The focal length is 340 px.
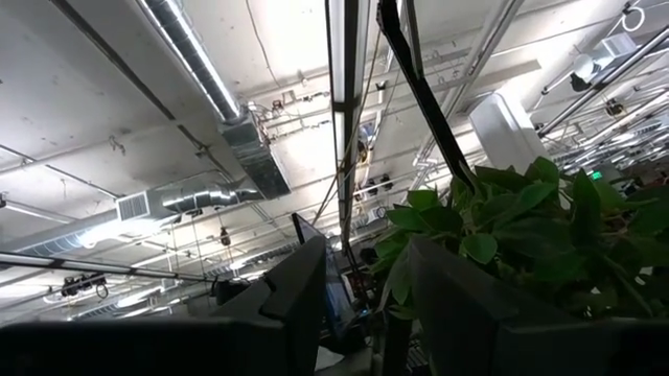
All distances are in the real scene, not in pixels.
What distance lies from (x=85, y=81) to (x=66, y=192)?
4.459 feet

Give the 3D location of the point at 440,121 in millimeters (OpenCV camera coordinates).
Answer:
(224, -150, 733)

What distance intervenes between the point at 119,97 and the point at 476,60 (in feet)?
9.32

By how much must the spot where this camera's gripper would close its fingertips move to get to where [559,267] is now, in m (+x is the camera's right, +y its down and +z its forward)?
(0.107, 0.021, 0.067)

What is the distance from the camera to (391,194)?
5147 millimetres

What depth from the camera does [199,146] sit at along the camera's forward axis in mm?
3037

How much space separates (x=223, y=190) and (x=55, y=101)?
1558 millimetres

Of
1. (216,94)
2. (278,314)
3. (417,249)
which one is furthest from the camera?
(216,94)

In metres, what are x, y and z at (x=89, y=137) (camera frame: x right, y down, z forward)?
(-1.880, -0.407, 2.539)

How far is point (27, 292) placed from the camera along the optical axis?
4092 mm

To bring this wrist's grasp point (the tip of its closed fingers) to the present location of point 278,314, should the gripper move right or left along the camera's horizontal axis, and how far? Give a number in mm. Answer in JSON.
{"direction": "left", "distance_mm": 20}

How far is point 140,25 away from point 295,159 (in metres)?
2.01

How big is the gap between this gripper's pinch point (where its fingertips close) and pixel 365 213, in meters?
4.95

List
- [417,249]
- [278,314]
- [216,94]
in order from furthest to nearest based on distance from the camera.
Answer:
[216,94], [417,249], [278,314]

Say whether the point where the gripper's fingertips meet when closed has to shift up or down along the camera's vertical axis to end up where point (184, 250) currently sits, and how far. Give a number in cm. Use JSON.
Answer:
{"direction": "down", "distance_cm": 82.4}

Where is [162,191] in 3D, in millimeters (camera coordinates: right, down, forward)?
(-1711, 7, 3294)

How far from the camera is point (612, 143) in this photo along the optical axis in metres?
4.78

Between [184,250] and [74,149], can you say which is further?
[184,250]

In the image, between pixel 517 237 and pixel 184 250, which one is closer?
pixel 517 237

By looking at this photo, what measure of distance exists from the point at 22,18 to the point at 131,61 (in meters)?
0.50

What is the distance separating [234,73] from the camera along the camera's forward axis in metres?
2.46

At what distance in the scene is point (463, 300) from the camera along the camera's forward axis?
0.224 feet

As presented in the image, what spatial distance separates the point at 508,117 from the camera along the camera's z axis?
11.212 ft

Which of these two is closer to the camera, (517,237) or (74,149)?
(517,237)

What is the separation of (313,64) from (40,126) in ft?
6.45

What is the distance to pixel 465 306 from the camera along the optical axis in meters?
0.07

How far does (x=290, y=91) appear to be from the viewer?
9.121ft
